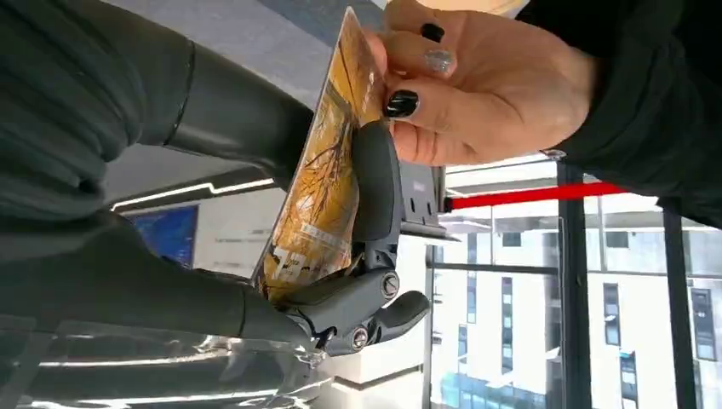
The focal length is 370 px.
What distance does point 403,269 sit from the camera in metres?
3.728

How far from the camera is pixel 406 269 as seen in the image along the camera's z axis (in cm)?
376.4
